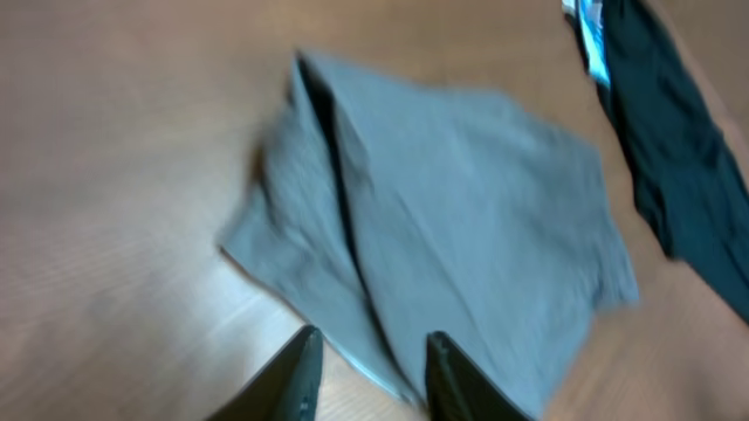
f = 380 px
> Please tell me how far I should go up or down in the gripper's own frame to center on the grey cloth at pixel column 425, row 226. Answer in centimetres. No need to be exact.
Down: 6 cm.
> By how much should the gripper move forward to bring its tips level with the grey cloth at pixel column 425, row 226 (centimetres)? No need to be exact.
Approx. 17 cm.
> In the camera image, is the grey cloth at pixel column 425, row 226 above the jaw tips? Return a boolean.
True.
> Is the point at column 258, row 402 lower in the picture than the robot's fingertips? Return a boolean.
True.
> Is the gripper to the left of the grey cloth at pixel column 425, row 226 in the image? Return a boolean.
true
